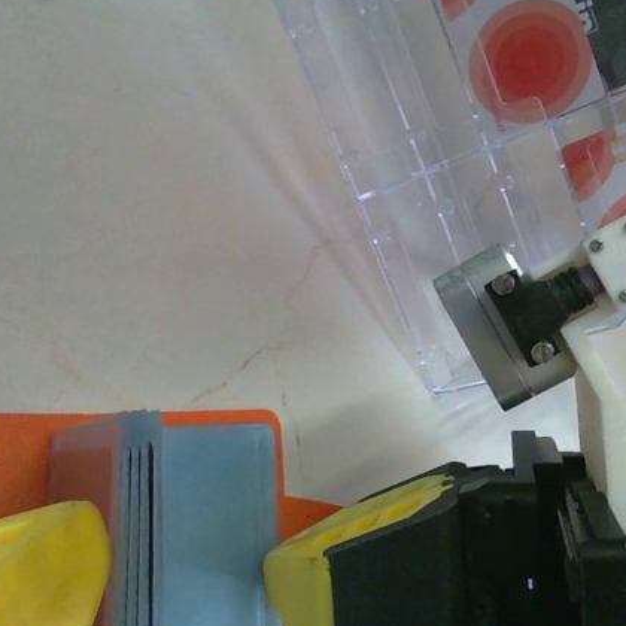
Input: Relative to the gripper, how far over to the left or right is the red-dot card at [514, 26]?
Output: Approximately 5.4 centimeters right.
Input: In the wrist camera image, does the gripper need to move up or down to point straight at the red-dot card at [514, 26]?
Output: I'd say up.
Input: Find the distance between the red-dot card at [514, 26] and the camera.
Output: Its depth is about 26.3 centimeters.
